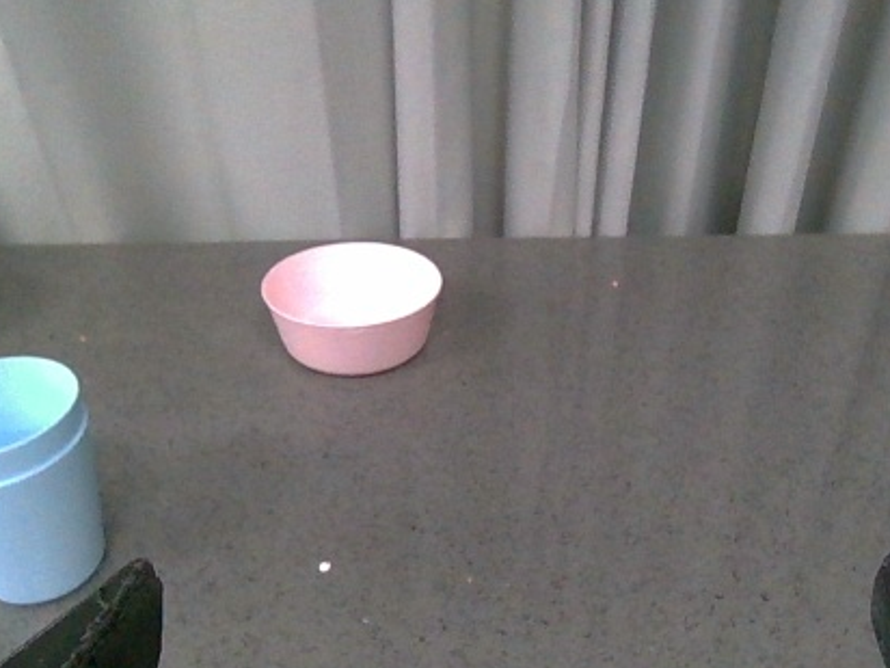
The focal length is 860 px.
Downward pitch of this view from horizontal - 30°
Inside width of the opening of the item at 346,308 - 118 mm
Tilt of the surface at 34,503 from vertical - 6°
